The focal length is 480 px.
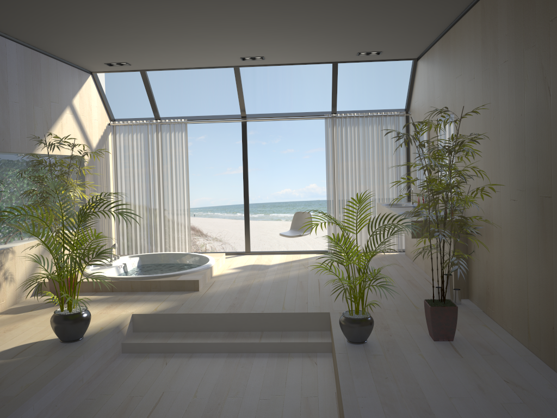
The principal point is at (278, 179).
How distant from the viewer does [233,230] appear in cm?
1759

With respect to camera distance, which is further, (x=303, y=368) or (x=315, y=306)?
(x=315, y=306)

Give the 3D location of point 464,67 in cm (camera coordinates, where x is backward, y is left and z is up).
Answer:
(-460, -178, 107)

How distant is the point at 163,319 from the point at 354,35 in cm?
356

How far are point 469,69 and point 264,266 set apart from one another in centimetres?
355

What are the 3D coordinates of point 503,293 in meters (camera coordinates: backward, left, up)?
(-3.81, -1.78, -0.89)

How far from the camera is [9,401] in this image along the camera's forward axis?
9.22ft

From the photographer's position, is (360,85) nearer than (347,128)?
No

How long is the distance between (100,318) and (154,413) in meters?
1.50

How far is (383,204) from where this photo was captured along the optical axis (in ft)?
21.6

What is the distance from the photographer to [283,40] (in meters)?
5.42

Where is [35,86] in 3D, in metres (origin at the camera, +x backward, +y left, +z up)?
(-5.42, 2.74, 1.05)

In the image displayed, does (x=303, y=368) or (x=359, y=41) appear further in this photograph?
(x=359, y=41)

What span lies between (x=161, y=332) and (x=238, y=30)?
3.08m

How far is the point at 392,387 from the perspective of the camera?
2855 mm

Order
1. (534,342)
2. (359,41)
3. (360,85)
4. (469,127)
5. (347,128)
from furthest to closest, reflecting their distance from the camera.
(360,85), (347,128), (359,41), (469,127), (534,342)

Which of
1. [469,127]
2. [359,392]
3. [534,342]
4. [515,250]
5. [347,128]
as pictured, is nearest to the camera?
[359,392]

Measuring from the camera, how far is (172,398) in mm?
3364

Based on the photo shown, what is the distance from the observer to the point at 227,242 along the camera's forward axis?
17.6 m

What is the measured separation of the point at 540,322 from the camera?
3.20 m

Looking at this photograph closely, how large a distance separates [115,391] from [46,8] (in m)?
3.20

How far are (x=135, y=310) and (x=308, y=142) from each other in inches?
529

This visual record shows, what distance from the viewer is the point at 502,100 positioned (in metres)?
3.73
